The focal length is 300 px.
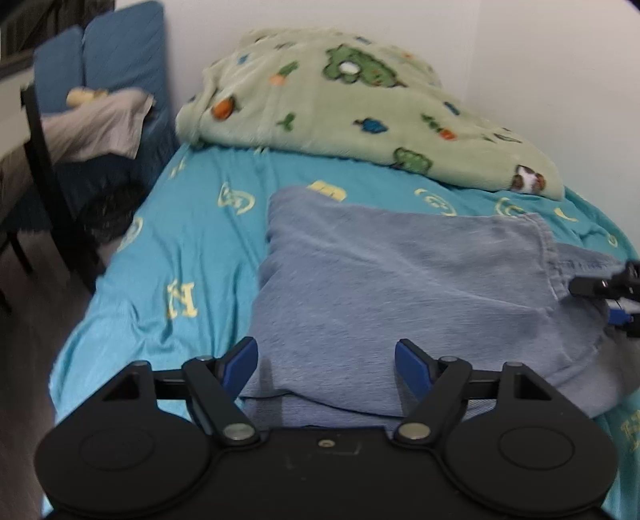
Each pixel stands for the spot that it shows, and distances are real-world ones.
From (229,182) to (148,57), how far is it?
32.10 inches

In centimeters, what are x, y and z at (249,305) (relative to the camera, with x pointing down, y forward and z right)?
(2.7, 26.0, -7.0)

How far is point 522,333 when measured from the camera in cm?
18.6

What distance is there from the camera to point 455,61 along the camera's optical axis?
91.9cm

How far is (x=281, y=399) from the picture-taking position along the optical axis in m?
0.167

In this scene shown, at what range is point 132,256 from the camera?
0.307 meters

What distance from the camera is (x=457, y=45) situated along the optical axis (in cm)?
86.8

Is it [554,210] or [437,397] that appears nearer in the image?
[437,397]

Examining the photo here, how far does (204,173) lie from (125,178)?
17.73 inches

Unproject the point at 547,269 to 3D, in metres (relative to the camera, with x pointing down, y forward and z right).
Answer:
(-0.006, 0.236, 0.217)

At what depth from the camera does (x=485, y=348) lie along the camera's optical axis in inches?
7.02

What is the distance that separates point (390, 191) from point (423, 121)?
0.223 m

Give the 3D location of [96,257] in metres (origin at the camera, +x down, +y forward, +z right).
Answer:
(-0.047, 0.616, -0.611)

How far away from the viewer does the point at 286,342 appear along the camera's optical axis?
0.575 feet

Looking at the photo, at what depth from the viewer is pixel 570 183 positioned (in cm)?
62.1

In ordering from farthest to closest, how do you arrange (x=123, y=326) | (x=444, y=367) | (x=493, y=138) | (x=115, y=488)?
(x=493, y=138) → (x=123, y=326) → (x=444, y=367) → (x=115, y=488)

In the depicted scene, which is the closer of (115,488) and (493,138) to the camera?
(115,488)

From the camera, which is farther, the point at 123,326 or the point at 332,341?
the point at 123,326

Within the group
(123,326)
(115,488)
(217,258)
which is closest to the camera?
(115,488)

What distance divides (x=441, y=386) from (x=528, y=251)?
0.785 ft

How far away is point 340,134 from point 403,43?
78.8cm

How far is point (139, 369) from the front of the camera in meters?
0.083

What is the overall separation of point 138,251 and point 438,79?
1128 mm
